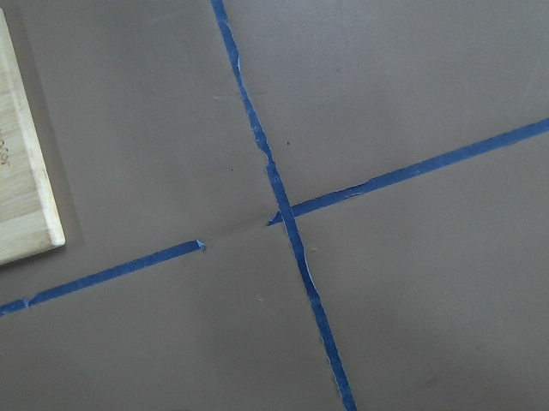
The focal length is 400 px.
Q1. Estimate the distance between the camera and point [102, 26]. Give it in m.
A1. 0.369

Q2. am i right that point [372, 129] is further from camera than point [42, 390]
Answer yes or no.
A2. no

Q3. Point [268, 20] closer than 0.6 m to the lens? Answer yes or no.
A3. yes

Q4. Has point [105, 196] got more than 0.7 m of space between it and the camera? Answer yes or no.
A4. no

Q5. From the viewpoint of this shot, is point [497, 330] under 0.1 m away? Answer yes or no.
A5. no

